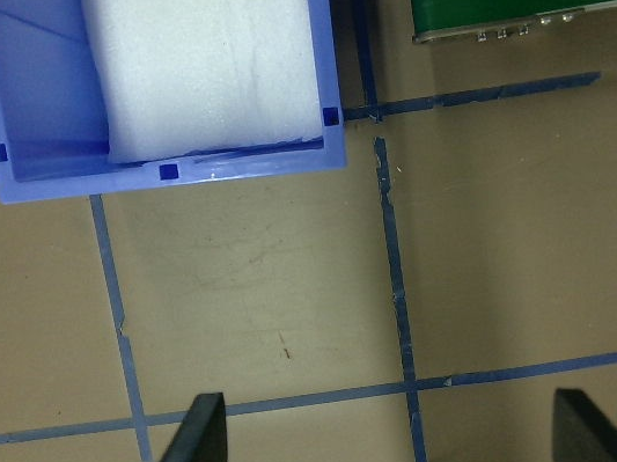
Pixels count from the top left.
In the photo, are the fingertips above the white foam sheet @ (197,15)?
No.
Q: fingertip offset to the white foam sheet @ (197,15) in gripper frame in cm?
About 12.3 cm to the left, 17.5 cm up and 25.7 cm forward.
